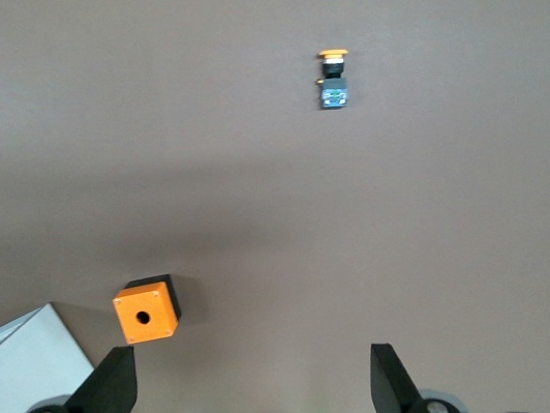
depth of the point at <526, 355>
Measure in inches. 26.7 inches
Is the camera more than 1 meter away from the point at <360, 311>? nope
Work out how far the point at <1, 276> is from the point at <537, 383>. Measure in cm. 93.5 centimeters
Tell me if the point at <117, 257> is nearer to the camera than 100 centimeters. yep
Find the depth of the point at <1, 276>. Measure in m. 0.663 meters
